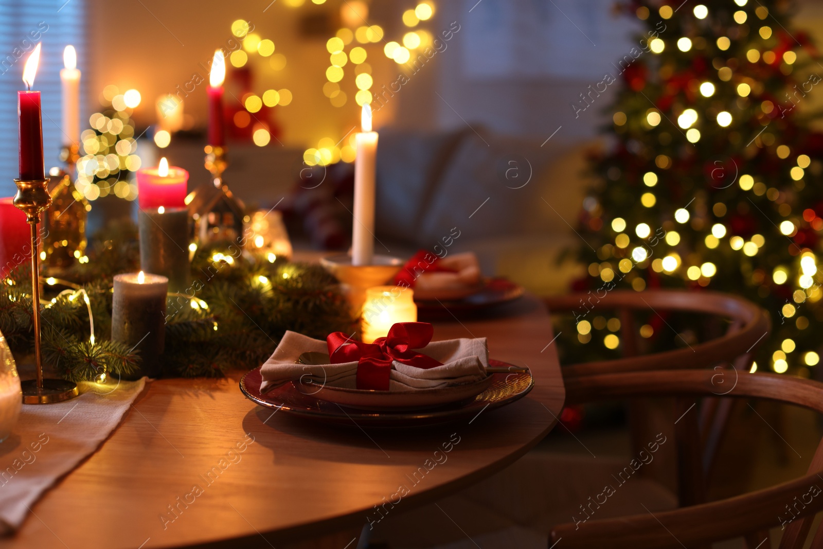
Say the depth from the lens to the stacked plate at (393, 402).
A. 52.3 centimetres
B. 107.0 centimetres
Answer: B.
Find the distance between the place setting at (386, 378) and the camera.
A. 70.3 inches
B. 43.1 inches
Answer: B.
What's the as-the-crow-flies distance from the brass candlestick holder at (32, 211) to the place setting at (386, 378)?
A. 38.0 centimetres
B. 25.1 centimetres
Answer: A.
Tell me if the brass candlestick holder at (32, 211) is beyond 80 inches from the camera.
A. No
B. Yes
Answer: A.
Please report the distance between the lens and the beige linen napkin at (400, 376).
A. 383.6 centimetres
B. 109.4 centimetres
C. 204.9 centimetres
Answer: B.
